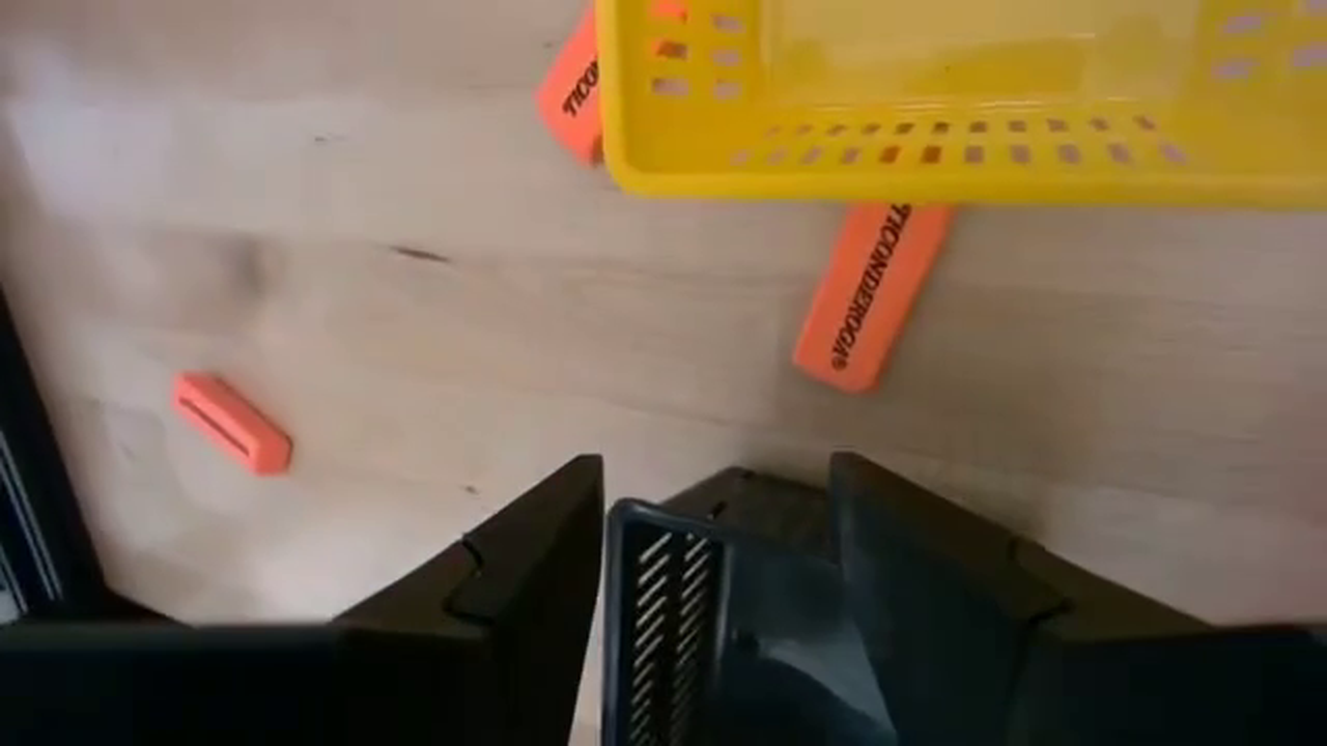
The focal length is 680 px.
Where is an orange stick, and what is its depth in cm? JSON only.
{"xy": [892, 237], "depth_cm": 15.6}
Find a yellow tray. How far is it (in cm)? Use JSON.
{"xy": [1141, 102], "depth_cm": 13.3}
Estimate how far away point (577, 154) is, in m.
0.188
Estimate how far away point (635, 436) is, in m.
0.216
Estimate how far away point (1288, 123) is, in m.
0.098
